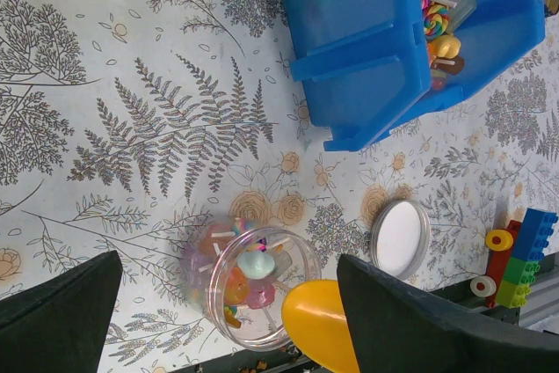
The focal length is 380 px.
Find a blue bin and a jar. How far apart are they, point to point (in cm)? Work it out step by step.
Blue bin: at (359, 66), depth ≈ 23.9 cm
Jar: at (249, 259), depth ≈ 24.3 cm
Offset in the image plane ≈ 14.2 cm
Depth offset = 24.3 - 23.9 = 0.4 cm
Straight-line distance = √(offset in the image plane² + depth offset²) = √(14.2² + 0.4²) = 14.2 cm
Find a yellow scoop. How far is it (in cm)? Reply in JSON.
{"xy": [313, 316], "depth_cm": 24.4}
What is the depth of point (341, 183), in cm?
34.9
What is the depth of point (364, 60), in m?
0.236
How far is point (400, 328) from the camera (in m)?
0.094
